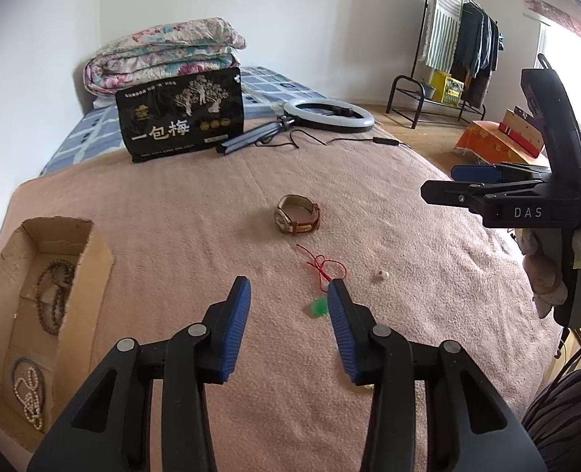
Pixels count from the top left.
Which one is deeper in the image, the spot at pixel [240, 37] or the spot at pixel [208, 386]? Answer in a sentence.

Of the spot at pixel [208, 386] and the spot at pixel [240, 37], the one with the larger depth is the spot at pixel [240, 37].

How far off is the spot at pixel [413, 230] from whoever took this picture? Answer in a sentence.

In camera coordinates, the spot at pixel [413, 230] has a depth of 32.4 cm.

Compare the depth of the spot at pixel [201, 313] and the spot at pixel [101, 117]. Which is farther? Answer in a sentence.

Comparing how far the spot at pixel [201, 313] and the spot at pixel [101, 117] are from the camera, the farther is the spot at pixel [101, 117].

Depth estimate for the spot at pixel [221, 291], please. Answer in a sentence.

From the lens, the spot at pixel [221, 291] is about 23.7 cm away.

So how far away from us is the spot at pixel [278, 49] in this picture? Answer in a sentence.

The spot at pixel [278, 49] lies at roughly 130.6 cm from the camera.

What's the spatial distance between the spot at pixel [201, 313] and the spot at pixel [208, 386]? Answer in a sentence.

The segment joining the spot at pixel [201, 313] and the spot at pixel [208, 386] has a length of 7.3 cm.

